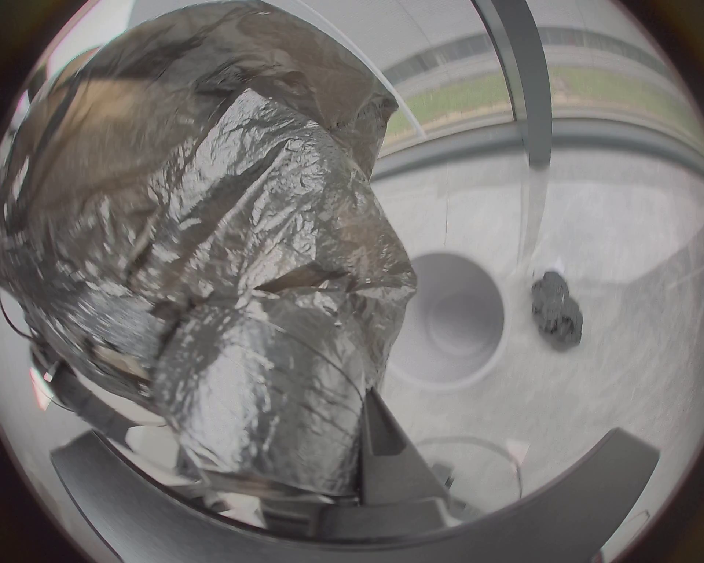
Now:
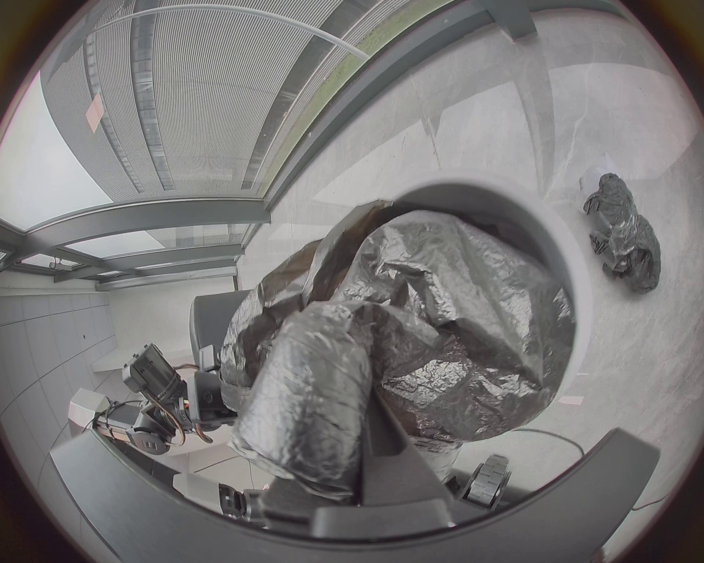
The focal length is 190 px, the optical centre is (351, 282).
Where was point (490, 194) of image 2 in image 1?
[474, 265]
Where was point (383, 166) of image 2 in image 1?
[405, 223]
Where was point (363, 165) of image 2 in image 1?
[389, 215]
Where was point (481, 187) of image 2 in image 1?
[471, 261]
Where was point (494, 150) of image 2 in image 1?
[485, 239]
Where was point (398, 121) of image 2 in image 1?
[427, 195]
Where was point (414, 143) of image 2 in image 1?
[433, 215]
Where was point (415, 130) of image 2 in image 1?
[437, 207]
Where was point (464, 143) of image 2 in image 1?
[467, 228]
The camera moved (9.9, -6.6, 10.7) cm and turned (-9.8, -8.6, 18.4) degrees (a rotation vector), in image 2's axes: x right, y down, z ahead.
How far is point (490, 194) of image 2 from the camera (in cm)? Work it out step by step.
Match in image 1: (474, 265)
Lens distortion: too large to triangulate
Estimated depth ≈ 10.2 cm
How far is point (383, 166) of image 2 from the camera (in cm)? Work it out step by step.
Match in image 1: (405, 223)
Lens distortion: too large to triangulate
Estimated depth ≈ 44.1 cm
